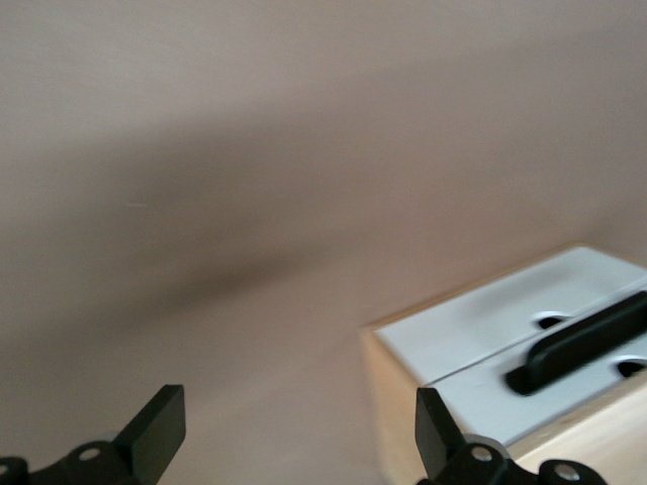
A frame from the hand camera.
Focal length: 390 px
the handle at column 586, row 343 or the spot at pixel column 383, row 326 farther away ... The spot at pixel column 383, row 326.
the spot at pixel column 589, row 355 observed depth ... 357 millimeters.
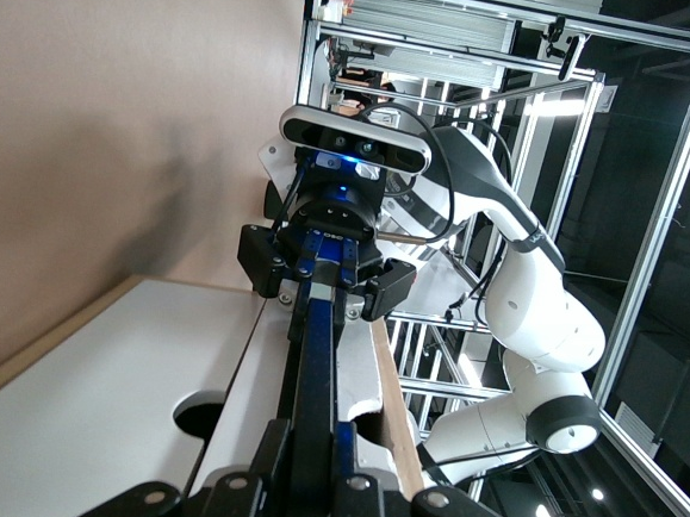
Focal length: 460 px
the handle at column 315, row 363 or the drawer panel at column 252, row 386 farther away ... The drawer panel.
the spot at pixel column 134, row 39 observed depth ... 325 millimeters.
